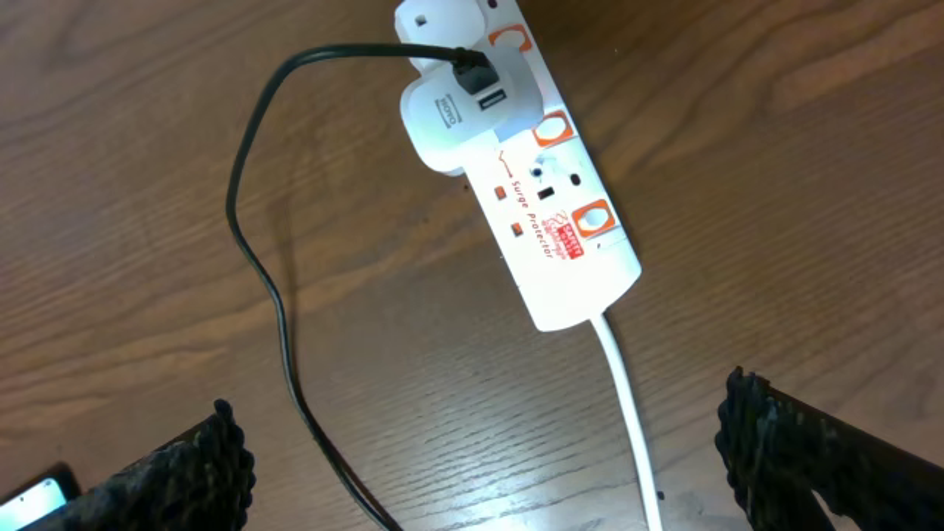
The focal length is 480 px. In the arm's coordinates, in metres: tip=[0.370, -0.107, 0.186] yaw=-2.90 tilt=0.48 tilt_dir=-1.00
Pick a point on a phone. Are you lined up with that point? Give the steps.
Phone: pixel (47, 493)
Spot straight below the gripper: (523, 330)
Offset right in the picture ≈ -0.340 m
Offset up in the picture ≈ -0.126 m
Picture right, in the arm's axes = (cos(yaw), sin(yaw)) = (cos(-2.90), sin(-2.90)) = (-0.971, -0.239)
Picture up, in the arm's axes = (-sin(yaw), cos(yaw)) = (0.239, -0.971)
Move = offset right × picture right + offset up × picture up = -0.340 × (-0.971, -0.239) + (-0.126) × (0.239, -0.971) = (0.300, 0.204) m
Goal = tip + move = (0.370, -0.107) + (0.300, 0.204) = (0.670, 0.097) m
Length of the move = √(0.300² + 0.204²) = 0.363 m
Lined up (within 0.02 m)? 0.363 ≥ 0.02, so no
